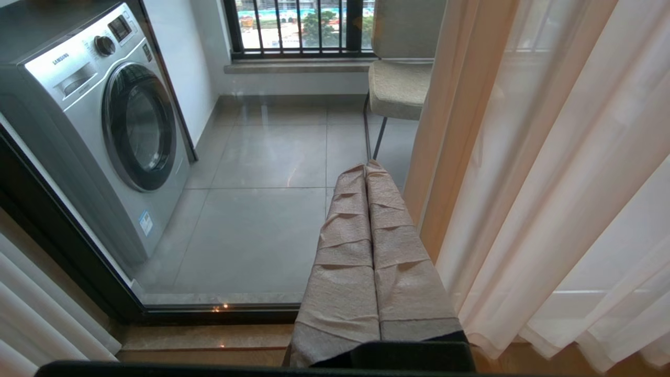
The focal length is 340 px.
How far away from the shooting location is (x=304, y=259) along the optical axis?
3.979 ft

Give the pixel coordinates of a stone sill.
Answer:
(209,335)
